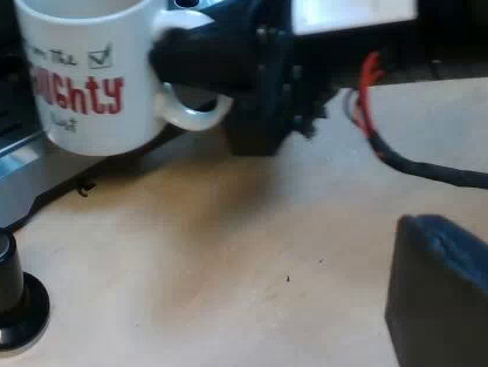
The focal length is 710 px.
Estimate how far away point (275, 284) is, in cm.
43.2
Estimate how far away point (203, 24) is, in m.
0.357
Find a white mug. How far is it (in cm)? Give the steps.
Location: (101, 111)
Edge pixels: (31, 67), (208, 23)
Size in pixels = √((208 - 31)² + (67 - 23)²) = 182 px
Physical size ≈ 10.0 cm
Depth = focal length · physical size / size in pixels = 710 · 10.0 / 182 = 39.0 cm
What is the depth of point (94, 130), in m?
0.395
